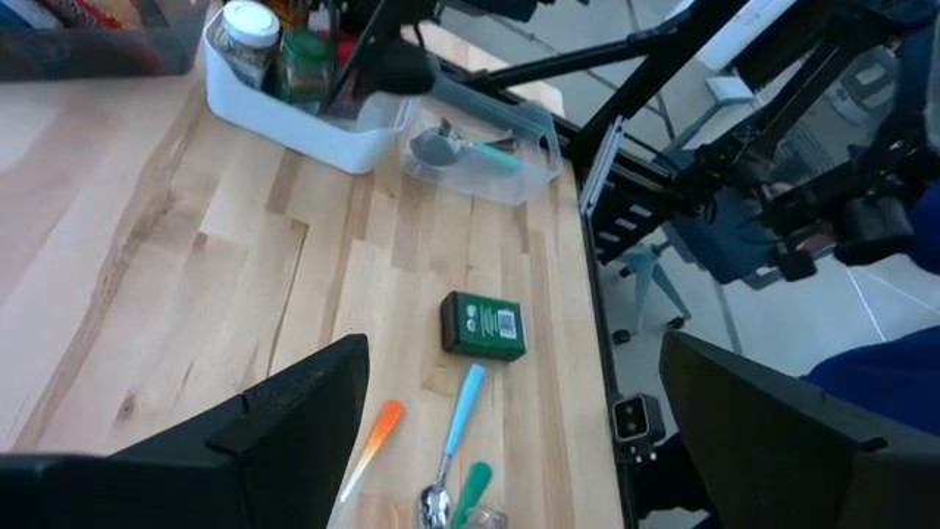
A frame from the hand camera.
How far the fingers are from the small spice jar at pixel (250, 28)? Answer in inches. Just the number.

16.7

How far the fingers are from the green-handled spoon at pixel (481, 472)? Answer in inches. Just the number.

13.9

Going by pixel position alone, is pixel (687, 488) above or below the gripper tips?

below

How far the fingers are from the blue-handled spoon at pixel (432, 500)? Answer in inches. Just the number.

12.9

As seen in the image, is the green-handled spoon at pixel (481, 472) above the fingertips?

no

